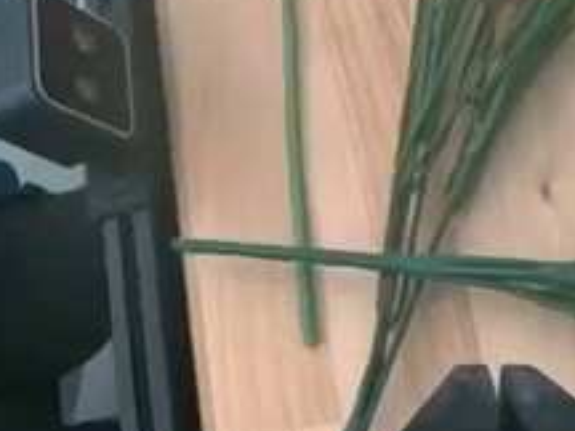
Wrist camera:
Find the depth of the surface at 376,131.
About 277 mm
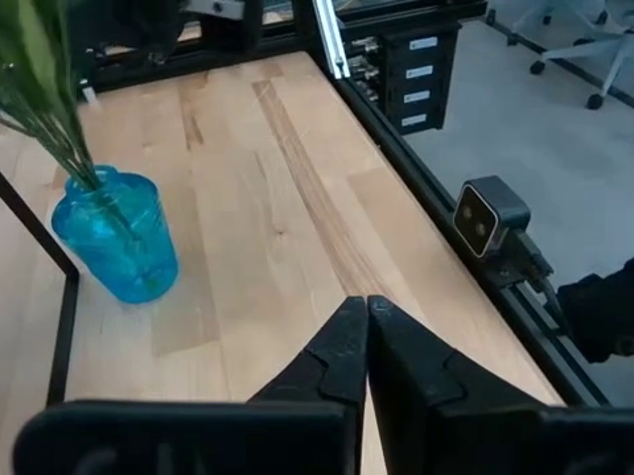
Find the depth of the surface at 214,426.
About 35 mm
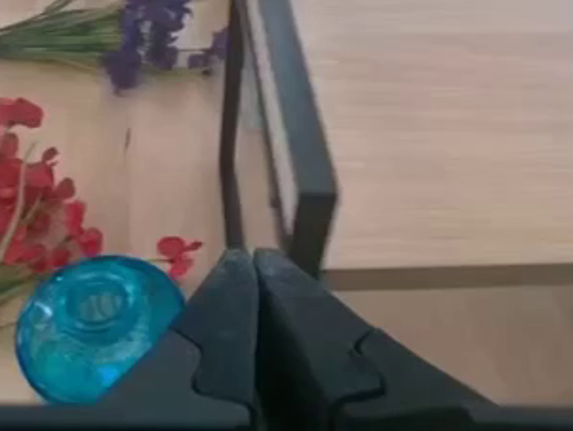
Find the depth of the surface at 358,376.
About 67 mm
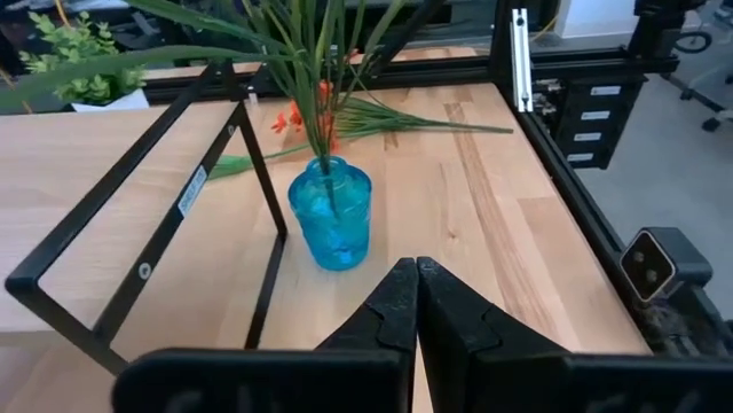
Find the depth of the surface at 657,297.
About 272 mm
